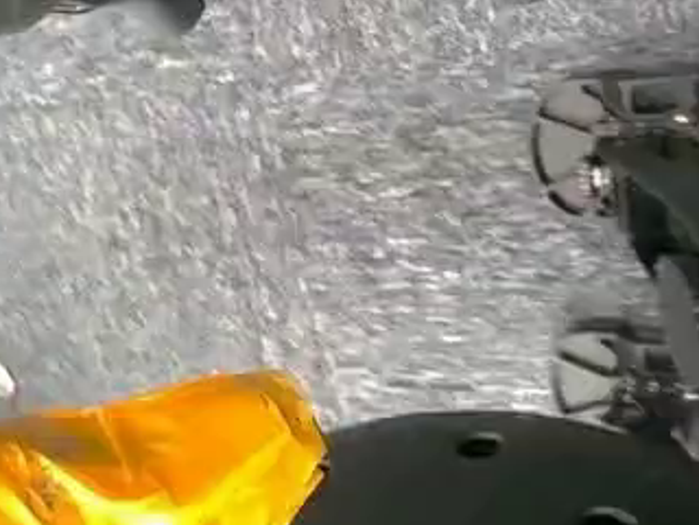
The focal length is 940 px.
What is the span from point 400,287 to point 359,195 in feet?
0.271

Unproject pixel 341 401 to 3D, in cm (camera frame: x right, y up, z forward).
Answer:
(-0.8, -12.3, 84.5)

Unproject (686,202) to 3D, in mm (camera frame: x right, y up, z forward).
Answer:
(152, 28, 426)

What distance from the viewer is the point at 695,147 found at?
0.551m

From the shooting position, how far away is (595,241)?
667 millimetres

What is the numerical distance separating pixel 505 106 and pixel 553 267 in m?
0.126

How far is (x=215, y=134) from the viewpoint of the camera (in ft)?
2.563

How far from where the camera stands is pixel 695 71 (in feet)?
1.911

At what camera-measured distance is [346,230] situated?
76.3cm

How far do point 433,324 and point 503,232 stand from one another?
0.107m

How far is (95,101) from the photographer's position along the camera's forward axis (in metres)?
0.829

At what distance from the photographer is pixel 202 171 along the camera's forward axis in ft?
2.641

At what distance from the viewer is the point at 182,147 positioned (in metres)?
0.804

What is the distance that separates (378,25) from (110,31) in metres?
0.255

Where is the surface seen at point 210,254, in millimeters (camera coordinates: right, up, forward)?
(-126, 8, 843)

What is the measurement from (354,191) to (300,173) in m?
0.050

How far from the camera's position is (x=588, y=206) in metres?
0.642

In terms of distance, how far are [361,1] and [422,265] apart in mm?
210
